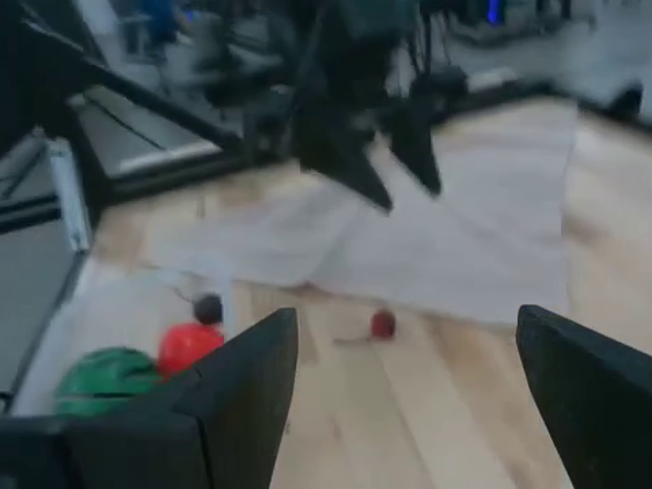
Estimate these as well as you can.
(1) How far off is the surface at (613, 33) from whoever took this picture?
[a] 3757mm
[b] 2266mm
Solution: [a] 3757mm
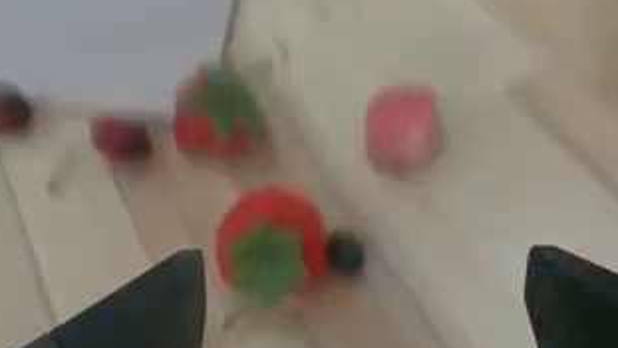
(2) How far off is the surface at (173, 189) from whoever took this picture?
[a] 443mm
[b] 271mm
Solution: [b] 271mm
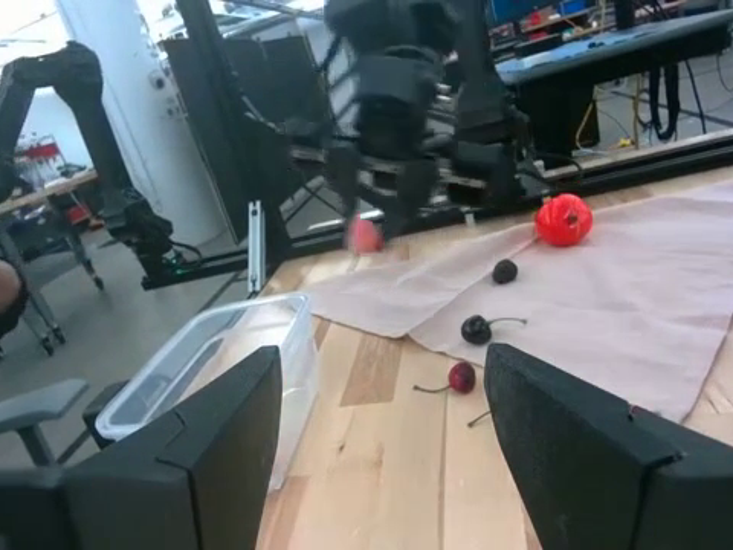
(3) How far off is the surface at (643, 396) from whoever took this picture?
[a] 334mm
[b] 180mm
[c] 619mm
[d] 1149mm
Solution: [a] 334mm
